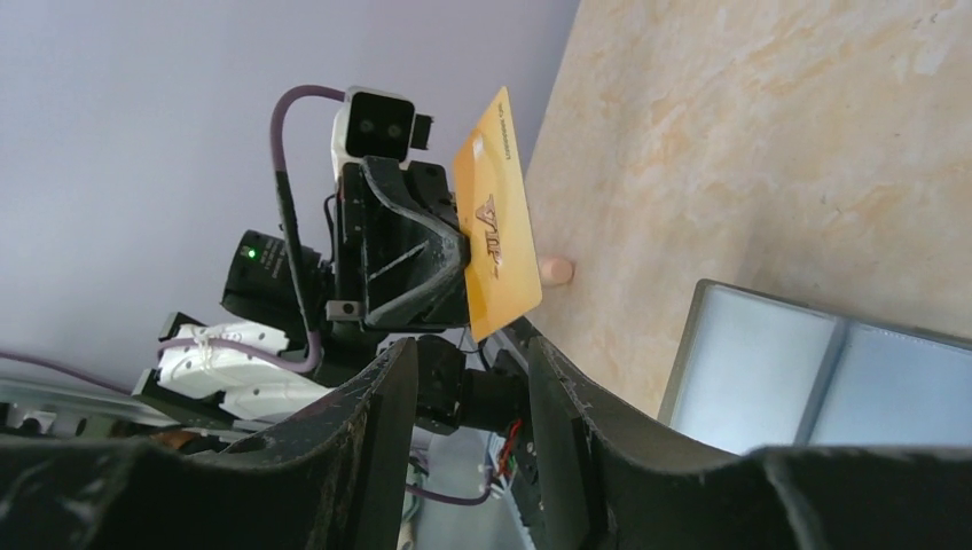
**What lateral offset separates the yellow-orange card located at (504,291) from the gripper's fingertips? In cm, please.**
right 1.1 centimeters

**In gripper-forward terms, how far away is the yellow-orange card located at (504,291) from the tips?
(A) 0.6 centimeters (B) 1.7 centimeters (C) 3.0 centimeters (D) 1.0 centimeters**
C

